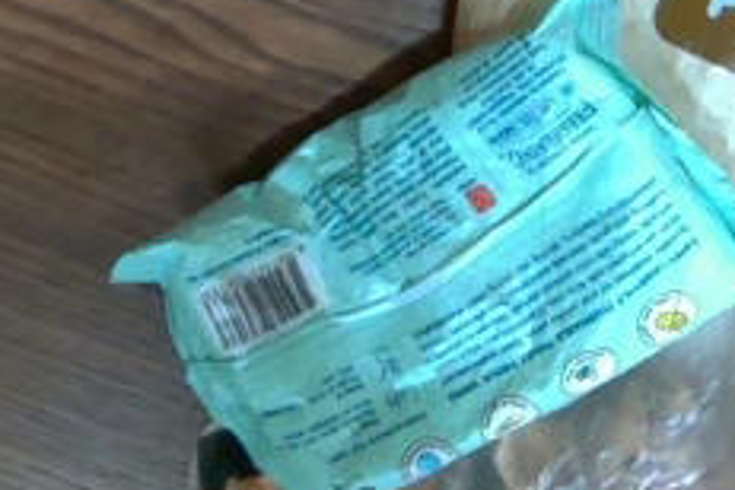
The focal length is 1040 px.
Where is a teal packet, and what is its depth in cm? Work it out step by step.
Location: (497, 233)
Endpoints: (215, 413), (674, 127)
Span in the image = √((674 - 215)² + (413 - 127)²) = 541 px
Real span ≈ 11.4 cm
Distance from the camera = focal length × real span / span in the image = 1040 × 11.4 / 541 = 21.9 cm
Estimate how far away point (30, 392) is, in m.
0.279
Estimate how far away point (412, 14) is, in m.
0.253
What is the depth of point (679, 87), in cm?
21.9
